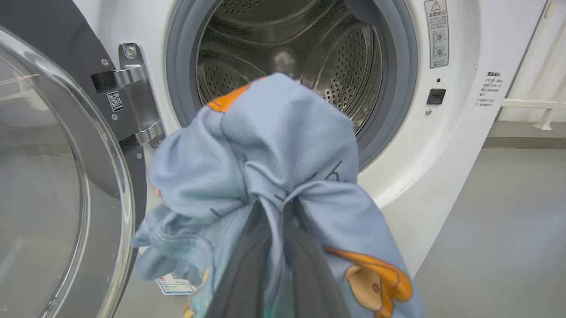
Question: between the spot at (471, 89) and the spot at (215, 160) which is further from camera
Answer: The spot at (471, 89).

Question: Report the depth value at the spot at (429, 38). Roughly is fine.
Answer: 11 in.

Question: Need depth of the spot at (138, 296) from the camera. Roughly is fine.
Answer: 20 in.

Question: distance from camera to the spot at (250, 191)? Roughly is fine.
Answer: 3 in.

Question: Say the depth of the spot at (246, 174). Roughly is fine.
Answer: 3 in.

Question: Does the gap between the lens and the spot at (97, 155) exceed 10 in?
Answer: No.

